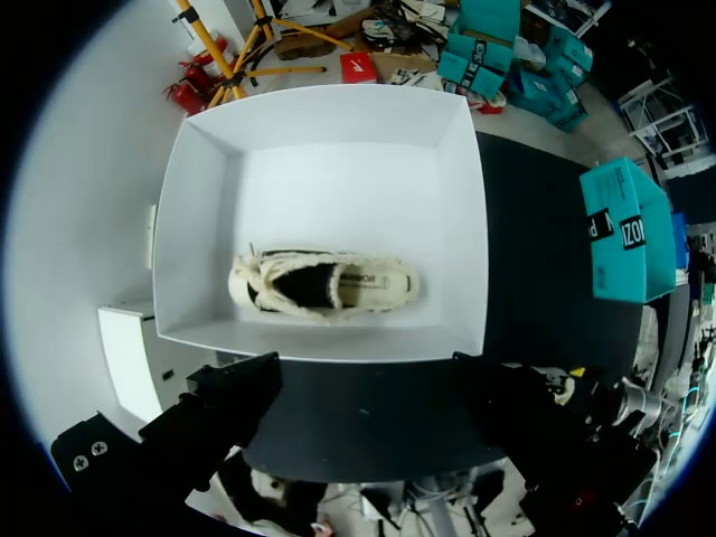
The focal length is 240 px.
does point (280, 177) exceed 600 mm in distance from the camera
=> No.
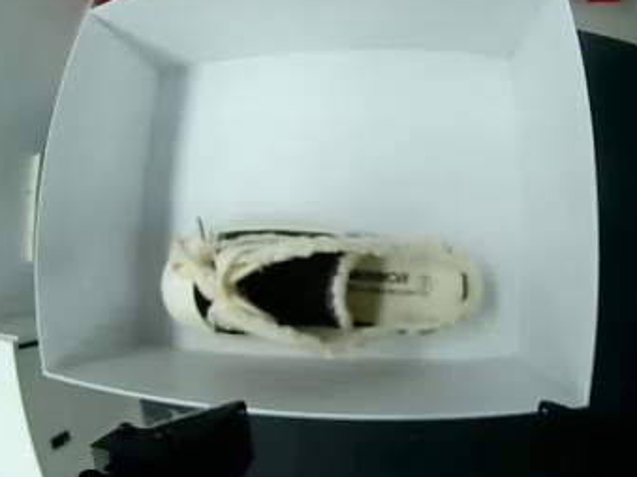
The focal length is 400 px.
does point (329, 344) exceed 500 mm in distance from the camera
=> No.
